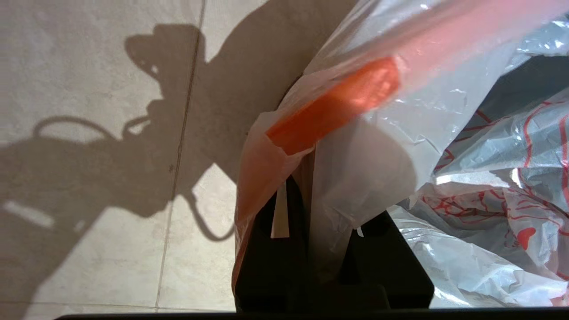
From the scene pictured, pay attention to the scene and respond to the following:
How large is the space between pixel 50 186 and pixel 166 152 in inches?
5.11

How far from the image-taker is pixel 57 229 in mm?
331

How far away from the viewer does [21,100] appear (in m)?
0.30

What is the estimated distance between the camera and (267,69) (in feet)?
1.15

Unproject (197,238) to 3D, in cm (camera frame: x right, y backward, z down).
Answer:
(-11.1, -37.1, 9.5)

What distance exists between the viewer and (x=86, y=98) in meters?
0.31

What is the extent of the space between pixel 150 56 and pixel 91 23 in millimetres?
64

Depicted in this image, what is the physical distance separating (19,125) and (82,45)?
10.8 centimetres

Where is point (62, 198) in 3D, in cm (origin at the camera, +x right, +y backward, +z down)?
(-25.0, -32.5, 3.9)

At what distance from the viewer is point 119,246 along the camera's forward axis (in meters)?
0.35

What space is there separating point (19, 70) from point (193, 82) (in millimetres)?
172

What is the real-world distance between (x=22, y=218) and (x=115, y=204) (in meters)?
0.10

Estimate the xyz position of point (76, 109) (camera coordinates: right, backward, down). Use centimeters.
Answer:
(-22.5, -31.2, -5.9)

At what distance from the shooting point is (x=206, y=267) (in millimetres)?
382

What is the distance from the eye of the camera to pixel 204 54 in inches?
13.03

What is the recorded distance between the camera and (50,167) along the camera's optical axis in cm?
31.7

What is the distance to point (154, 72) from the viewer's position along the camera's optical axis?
32.3 centimetres

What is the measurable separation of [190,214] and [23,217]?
0.584 feet
